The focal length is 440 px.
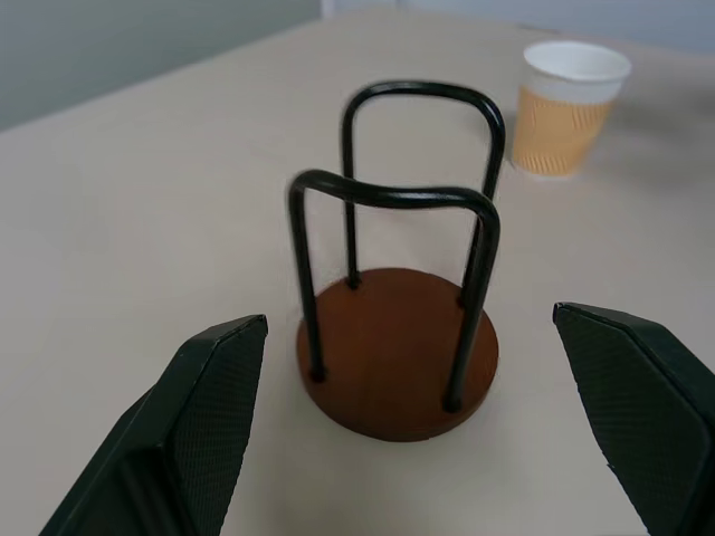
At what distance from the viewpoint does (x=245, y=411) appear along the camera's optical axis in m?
0.089

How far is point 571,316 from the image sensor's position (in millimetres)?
97

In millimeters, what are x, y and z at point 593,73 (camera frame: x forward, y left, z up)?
(326, -176, 148)

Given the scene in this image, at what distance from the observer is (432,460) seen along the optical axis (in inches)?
7.42

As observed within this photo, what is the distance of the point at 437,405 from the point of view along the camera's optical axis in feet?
0.639

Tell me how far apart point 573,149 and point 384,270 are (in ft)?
0.620

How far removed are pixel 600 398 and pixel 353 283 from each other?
6.73 inches

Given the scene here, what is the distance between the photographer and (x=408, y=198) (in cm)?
11.7

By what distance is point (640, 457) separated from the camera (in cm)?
7.1

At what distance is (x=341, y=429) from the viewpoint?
0.651 ft

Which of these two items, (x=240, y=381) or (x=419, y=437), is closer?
(x=240, y=381)

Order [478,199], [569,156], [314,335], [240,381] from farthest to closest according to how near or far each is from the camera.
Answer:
1. [569,156]
2. [314,335]
3. [478,199]
4. [240,381]

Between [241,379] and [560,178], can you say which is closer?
[241,379]

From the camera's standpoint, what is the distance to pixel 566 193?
0.339 metres

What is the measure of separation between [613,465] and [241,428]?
0.070m

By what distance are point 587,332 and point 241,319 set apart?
0.074 m

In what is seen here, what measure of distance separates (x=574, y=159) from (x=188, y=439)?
0.357m

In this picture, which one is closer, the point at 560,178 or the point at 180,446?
the point at 180,446

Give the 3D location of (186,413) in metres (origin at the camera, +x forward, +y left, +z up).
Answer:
(0.064, 0.025, -0.021)

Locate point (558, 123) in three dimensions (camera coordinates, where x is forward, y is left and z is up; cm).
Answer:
(31.6, -14.4, 10.6)

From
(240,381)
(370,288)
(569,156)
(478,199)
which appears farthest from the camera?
(569,156)

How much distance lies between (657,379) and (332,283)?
0.196 meters

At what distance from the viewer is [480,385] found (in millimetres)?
202
